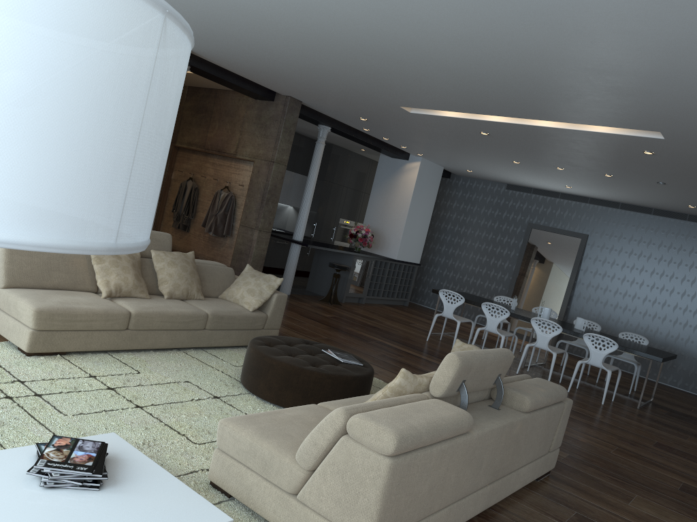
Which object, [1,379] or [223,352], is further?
[223,352]

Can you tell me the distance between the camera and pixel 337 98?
793 cm

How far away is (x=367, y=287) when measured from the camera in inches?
449

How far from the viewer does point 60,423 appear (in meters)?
3.33

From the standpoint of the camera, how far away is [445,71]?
5.47 meters

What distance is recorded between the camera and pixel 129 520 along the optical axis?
2.29 metres

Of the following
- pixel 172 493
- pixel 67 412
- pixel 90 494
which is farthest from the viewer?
pixel 67 412

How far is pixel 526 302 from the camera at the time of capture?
12.0 meters

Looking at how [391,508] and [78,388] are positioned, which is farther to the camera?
[78,388]

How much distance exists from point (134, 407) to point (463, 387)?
6.75 feet

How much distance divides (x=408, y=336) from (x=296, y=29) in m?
5.04

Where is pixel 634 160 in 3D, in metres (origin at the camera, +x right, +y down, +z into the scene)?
(3.44, -1.21, 7.25)

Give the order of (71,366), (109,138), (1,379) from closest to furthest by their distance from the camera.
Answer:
(109,138) → (1,379) → (71,366)

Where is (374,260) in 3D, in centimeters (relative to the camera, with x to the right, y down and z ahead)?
(48, -1, 1136)

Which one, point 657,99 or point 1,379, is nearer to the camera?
point 1,379

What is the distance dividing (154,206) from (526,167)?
9516mm

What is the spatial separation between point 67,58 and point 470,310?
12.5 m

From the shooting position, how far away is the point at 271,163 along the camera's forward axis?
8709mm

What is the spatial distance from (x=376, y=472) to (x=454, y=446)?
58 centimetres

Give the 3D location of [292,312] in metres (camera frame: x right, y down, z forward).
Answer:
(-0.81, 0.74, 8.66)

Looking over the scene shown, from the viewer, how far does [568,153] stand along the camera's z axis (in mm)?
7818

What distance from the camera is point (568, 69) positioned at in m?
4.61

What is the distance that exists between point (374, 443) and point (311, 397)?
198 centimetres
